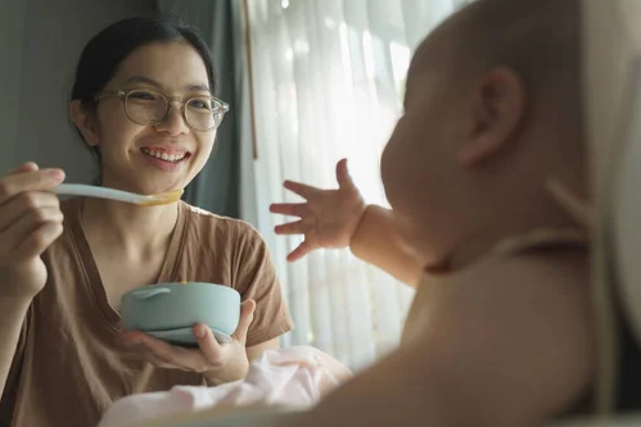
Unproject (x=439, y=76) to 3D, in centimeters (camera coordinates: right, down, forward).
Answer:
(9, -10, 48)

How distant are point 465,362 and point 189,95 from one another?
0.98 meters

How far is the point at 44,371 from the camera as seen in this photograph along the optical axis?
98 centimetres

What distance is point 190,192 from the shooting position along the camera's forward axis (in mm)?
2402

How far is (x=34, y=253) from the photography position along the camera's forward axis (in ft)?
2.38

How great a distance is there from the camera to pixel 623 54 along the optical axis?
322mm

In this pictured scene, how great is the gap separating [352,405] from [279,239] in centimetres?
173

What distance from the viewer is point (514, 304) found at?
322mm

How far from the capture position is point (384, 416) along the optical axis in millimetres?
297

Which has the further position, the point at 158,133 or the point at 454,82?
the point at 158,133

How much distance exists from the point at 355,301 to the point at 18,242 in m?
0.97

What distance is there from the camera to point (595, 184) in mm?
322

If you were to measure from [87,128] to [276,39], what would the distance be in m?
1.07

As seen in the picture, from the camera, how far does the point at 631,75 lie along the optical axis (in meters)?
0.32

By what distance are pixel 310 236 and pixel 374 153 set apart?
2.36 feet

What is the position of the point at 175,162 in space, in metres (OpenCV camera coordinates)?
(-0.27, -0.10, 1.19)

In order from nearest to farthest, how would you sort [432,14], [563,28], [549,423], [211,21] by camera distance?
1. [549,423]
2. [563,28]
3. [432,14]
4. [211,21]

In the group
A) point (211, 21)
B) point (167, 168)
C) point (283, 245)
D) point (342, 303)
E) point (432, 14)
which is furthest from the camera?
point (211, 21)

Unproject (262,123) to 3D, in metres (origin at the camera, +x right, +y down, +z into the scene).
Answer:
(-0.20, -0.31, 2.18)

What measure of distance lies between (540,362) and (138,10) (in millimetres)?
2969

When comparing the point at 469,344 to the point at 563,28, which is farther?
the point at 563,28

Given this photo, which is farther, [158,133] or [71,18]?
[71,18]

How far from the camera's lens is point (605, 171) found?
31 cm
